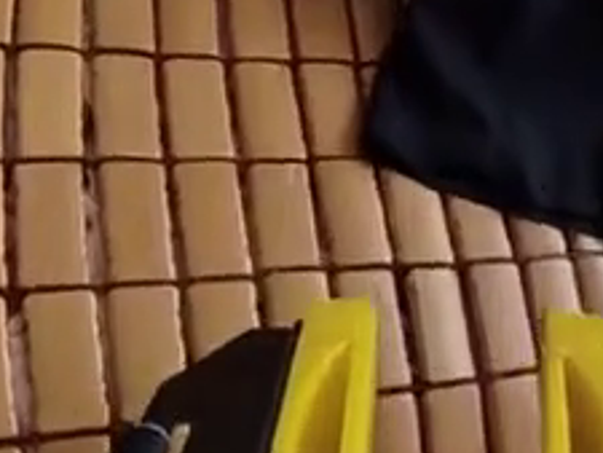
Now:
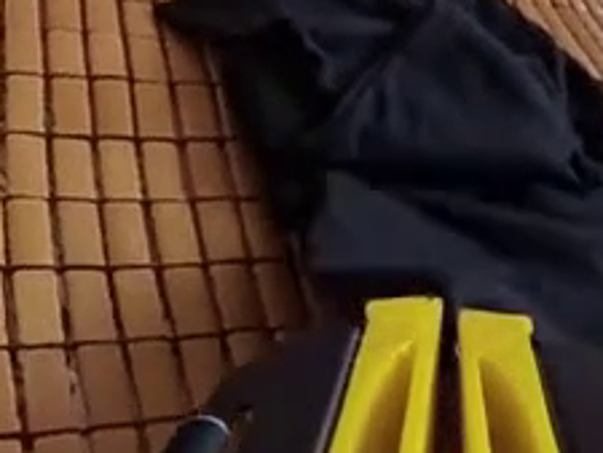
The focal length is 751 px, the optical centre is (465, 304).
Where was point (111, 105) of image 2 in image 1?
out of view
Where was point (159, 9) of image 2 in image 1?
out of view
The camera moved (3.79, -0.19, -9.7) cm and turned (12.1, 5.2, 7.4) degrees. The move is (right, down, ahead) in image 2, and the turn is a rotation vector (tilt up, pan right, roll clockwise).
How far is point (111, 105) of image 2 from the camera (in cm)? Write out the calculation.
In image 1: out of view, so can't triangulate
Depth ≈ 36.1 cm
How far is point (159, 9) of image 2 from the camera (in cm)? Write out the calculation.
In image 1: out of view, so can't triangulate
Depth ≈ 40.9 cm
